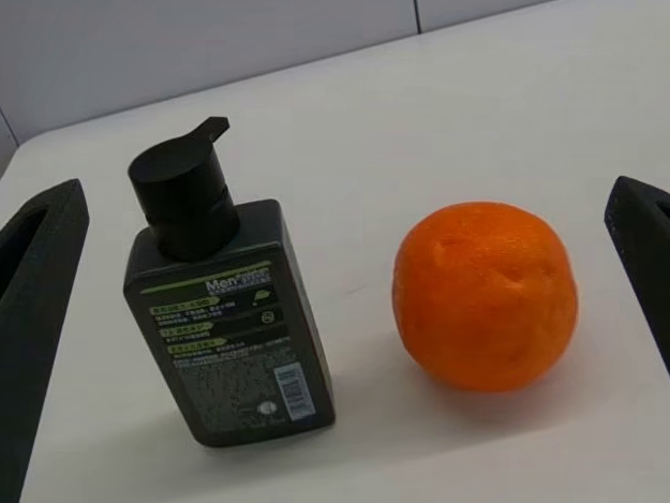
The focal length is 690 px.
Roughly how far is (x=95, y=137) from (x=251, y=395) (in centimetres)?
40.3

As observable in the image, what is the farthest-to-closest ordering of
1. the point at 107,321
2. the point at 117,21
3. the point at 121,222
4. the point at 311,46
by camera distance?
the point at 311,46 > the point at 117,21 > the point at 121,222 > the point at 107,321

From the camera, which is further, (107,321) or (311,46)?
(311,46)

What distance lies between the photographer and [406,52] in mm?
616

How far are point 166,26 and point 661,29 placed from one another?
412 mm

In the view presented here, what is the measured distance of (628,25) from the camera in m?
0.57

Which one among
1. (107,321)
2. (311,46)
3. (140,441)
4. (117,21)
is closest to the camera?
(140,441)

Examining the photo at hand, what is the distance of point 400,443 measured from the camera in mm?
295

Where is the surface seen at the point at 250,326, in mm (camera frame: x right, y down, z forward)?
(-33, 29, 268)

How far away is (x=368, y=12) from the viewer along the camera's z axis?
2.045 feet

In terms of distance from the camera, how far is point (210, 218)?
0.24 meters

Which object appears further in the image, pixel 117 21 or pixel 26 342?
pixel 117 21

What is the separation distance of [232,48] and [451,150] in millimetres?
259

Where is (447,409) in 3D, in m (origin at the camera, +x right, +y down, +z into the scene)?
(0.048, 0.068, 0.305)

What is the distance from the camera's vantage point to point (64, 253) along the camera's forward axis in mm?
107

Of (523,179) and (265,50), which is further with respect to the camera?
(265,50)

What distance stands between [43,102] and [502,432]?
0.53 meters

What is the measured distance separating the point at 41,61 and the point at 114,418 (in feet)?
1.30

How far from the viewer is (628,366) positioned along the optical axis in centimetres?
30.3

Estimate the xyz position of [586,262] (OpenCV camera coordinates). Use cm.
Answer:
(12.8, 0.5, 35.8)

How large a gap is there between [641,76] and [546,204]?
0.17 metres

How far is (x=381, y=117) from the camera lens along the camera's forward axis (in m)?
0.53

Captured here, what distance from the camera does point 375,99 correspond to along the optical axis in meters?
0.56
